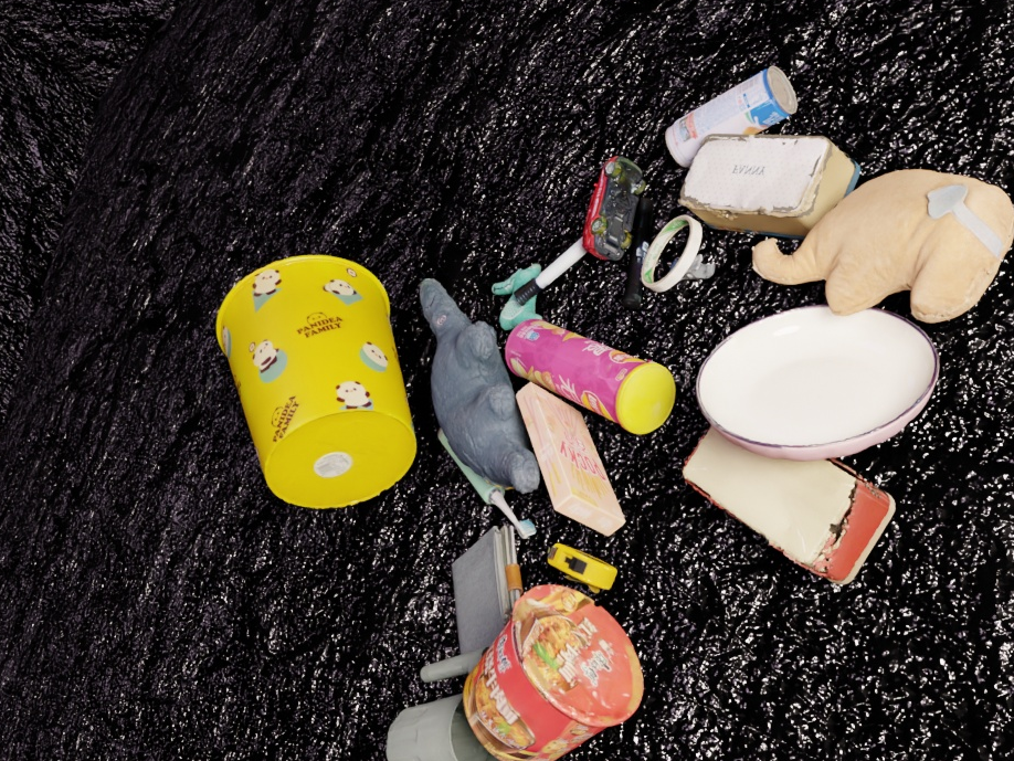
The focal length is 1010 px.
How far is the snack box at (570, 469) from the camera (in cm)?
101.6
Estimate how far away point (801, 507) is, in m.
0.80
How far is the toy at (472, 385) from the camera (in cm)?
112.4
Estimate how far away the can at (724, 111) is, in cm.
106.6
